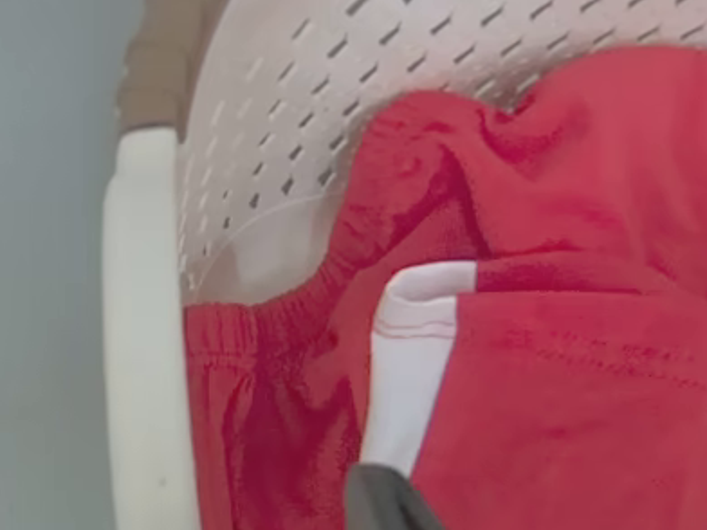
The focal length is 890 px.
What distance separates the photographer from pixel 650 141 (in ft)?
0.729

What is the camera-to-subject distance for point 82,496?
0.236 meters

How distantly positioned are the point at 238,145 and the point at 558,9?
79mm

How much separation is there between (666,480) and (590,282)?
4.4cm

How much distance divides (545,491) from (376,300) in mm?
56

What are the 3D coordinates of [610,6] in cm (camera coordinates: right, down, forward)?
(5.7, -5.8, 22.3)

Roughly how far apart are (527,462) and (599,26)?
0.105 m

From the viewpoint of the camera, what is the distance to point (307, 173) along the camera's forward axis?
0.239m

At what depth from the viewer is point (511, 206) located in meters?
0.206

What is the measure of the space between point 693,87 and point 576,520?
0.109 meters

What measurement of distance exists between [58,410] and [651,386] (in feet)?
0.492

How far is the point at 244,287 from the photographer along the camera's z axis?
0.803 feet

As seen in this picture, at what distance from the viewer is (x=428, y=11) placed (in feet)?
0.683

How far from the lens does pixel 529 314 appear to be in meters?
0.199

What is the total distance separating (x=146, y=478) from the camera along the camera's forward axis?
4.05 inches

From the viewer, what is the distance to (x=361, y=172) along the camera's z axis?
0.227 m

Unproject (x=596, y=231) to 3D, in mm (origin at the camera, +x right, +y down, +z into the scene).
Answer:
(51, -7, 207)

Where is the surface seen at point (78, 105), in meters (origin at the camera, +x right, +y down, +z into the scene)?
(-0.078, -0.046, 0.248)
